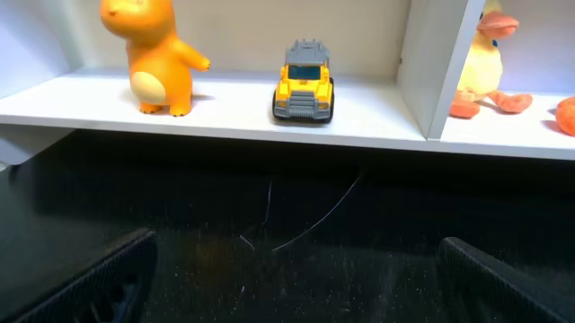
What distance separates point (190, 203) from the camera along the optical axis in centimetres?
34.2

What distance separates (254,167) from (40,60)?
364mm

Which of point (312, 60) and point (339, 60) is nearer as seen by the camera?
point (312, 60)

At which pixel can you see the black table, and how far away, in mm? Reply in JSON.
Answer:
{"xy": [269, 197], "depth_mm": 349}

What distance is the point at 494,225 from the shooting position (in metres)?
0.31

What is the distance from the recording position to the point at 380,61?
43.1 cm

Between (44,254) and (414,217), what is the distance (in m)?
0.38

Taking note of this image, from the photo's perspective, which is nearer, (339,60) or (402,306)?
(402,306)

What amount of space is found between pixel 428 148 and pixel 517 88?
217mm

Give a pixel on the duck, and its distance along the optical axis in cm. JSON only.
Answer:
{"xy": [485, 63], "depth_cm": 31.2}

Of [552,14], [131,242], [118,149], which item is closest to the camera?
[131,242]

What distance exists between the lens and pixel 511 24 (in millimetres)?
287

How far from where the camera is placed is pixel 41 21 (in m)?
0.43

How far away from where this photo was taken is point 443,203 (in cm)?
33.5

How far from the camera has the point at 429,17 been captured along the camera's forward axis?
304mm

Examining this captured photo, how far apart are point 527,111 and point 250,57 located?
1.218 ft

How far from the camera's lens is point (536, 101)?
355 millimetres

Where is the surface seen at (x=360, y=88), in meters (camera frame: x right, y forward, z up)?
(0.109, 0.398, 0.101)

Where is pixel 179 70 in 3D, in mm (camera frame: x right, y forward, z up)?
(-109, 310, 98)
